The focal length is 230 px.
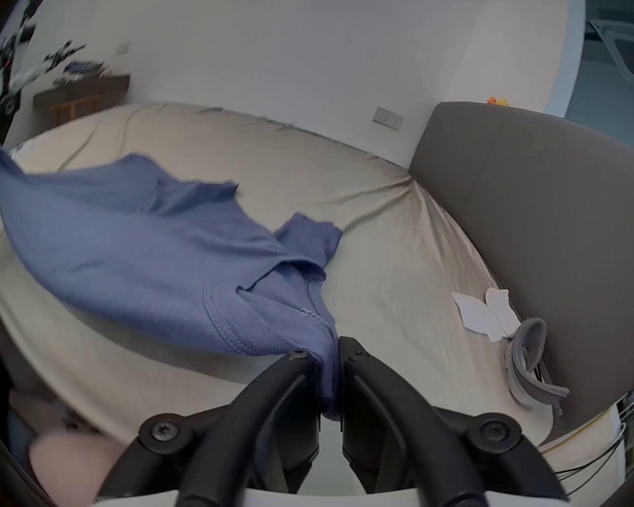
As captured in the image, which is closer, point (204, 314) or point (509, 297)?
point (204, 314)

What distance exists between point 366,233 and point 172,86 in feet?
5.618

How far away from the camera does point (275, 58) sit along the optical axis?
997 mm

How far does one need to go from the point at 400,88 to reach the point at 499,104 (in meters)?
0.684

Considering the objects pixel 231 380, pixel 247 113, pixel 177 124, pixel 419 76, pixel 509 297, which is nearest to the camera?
pixel 231 380

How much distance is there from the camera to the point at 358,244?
0.434 meters

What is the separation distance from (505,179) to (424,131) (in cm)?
84.9

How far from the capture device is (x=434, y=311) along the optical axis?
0.341 m

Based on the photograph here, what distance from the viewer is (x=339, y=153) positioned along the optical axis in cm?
101.0

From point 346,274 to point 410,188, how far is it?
28.88 inches

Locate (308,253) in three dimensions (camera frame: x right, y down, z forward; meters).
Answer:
(-0.013, -0.001, 0.332)

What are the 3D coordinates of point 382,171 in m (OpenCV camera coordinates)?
(0.311, -0.388, 0.992)

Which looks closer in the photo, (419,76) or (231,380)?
(231,380)

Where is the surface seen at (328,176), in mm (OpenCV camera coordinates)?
(36, -250, 700)

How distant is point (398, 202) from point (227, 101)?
4.188 feet

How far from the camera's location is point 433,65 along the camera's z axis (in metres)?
0.909

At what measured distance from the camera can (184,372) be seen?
17.6 cm

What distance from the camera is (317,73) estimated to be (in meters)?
1.043

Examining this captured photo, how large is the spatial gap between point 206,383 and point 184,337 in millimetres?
56

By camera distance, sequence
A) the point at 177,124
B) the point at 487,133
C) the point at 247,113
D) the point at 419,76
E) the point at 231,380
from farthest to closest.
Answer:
the point at 247,113 → the point at 419,76 → the point at 177,124 → the point at 487,133 → the point at 231,380

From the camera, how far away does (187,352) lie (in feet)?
0.631

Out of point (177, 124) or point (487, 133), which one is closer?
point (487, 133)

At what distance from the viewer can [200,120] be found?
89.4 centimetres
